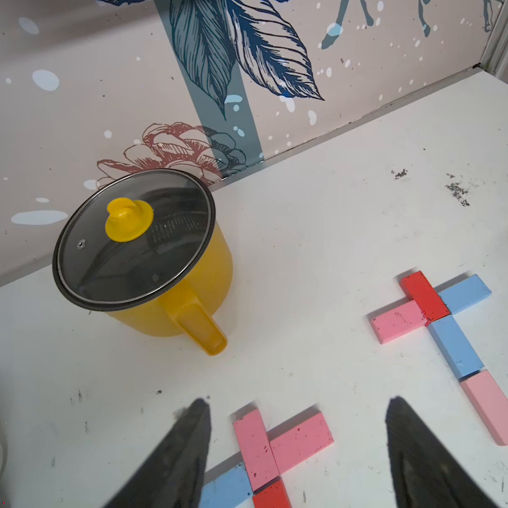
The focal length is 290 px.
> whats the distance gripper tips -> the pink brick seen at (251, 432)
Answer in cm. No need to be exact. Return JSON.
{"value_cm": 24}
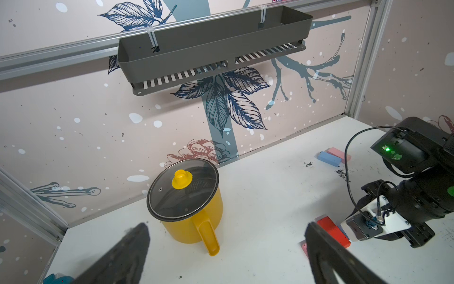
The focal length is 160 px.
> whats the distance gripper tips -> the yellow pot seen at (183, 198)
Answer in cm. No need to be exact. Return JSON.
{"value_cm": 27}
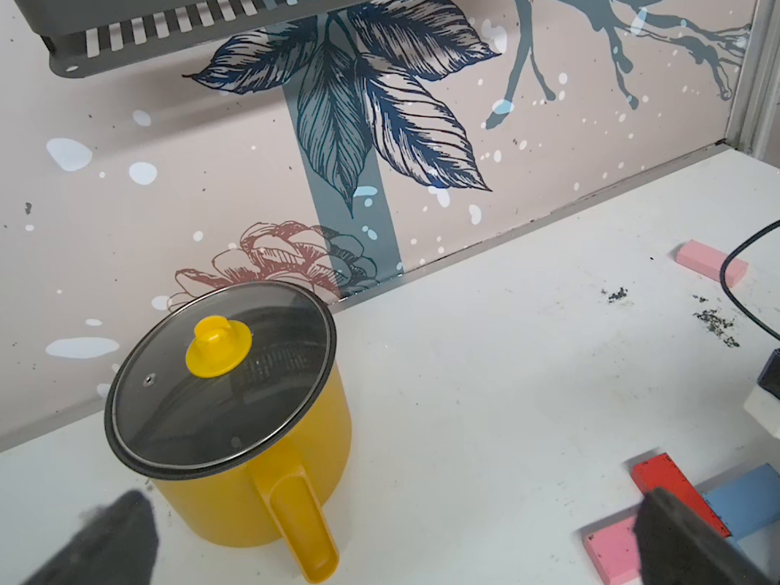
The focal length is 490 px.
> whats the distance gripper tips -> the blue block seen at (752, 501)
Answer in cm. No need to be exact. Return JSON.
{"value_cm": 38}
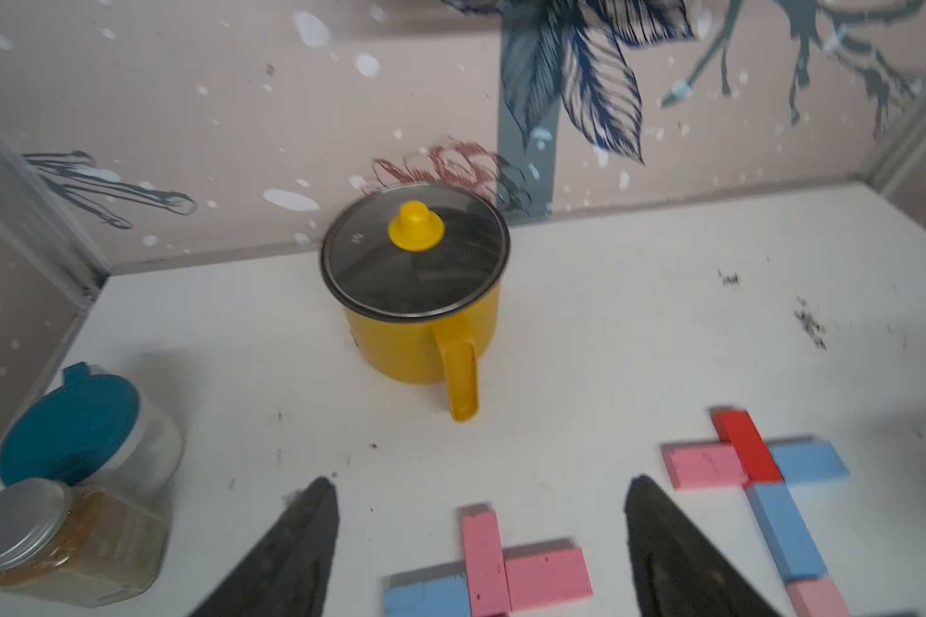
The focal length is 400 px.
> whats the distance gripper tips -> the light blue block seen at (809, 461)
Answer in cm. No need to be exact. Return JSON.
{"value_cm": 40}
